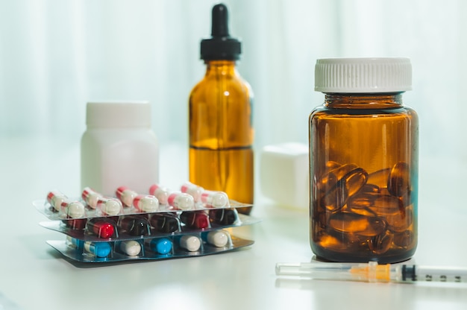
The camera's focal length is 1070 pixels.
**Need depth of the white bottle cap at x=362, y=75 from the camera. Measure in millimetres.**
454 mm

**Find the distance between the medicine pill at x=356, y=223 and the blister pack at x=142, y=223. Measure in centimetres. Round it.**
10 cm

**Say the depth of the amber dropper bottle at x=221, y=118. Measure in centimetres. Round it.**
59 cm

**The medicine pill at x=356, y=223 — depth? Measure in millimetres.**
458 mm

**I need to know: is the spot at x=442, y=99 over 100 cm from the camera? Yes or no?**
No

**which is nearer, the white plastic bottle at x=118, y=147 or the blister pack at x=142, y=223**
The blister pack

